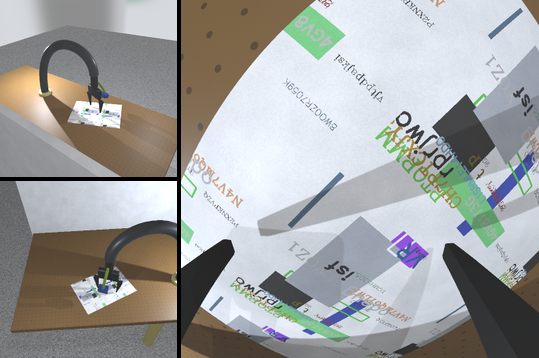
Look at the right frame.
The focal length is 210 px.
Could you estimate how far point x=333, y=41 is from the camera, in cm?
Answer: 6.7 cm, roughly.
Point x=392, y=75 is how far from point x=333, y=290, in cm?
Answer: 10.9 cm
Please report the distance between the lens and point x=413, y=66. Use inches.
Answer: 2.8 in, roughly.
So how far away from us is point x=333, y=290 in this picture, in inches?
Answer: 4.1 in, roughly.
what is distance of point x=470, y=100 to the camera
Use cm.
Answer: Roughly 7.5 cm from the viewpoint.
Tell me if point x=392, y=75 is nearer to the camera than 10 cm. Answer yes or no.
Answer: Yes.
